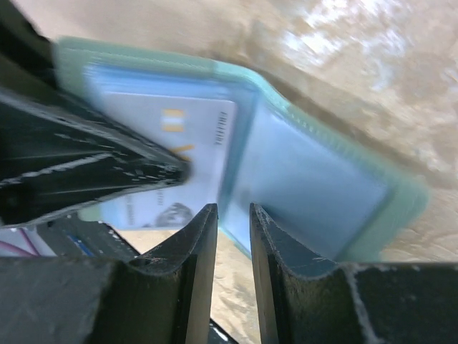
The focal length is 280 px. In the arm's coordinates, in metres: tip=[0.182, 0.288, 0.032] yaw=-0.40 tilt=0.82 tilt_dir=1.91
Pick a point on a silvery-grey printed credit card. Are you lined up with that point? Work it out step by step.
Silvery-grey printed credit card: pixel (179, 150)
Going straight down, the gripper lands at: (241, 204)
Offset right in the picture ≈ -0.015 m
Offset up in the picture ≈ 0.034 m
Picture right, in the arm's axes = (cos(yaw), sin(yaw)) = (cos(-0.40), sin(-0.40)) = (0.921, -0.389)
Picture up, in the arm's axes = (-sin(yaw), cos(yaw)) = (0.389, 0.921)
Move = offset right * picture right + offset up * picture up = -0.015 * (0.921, -0.389) + 0.034 * (0.389, 0.921) = (-0.001, 0.037) m
Target = tip + move = (0.182, 0.288) + (-0.001, 0.037) = (0.181, 0.325) m
Distance to move = sqrt((-0.001)^2 + 0.037^2) = 0.037 m
Lined up (within 0.02 m)? 0.037 >= 0.02, so no
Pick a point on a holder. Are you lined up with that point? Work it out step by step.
Holder: pixel (315, 185)
Going straight down, the gripper lands at: (241, 204)
Offset right in the picture ≈ 0.041 m
Offset up in the picture ≈ 0.019 m
Picture right, in the arm's axes = (cos(yaw), sin(yaw)) = (cos(-0.40), sin(-0.40)) = (0.921, -0.389)
Picture up, in the arm's axes = (-sin(yaw), cos(yaw)) = (0.389, 0.921)
Move = offset right * picture right + offset up * picture up = 0.041 * (0.921, -0.389) + 0.019 * (0.389, 0.921) = (0.045, 0.002) m
Target = tip + move = (0.182, 0.288) + (0.045, 0.002) = (0.227, 0.290) m
Distance to move = sqrt(0.045^2 + 0.002^2) = 0.045 m
Lined up (within 0.02 m)? 0.045 >= 0.02, so no
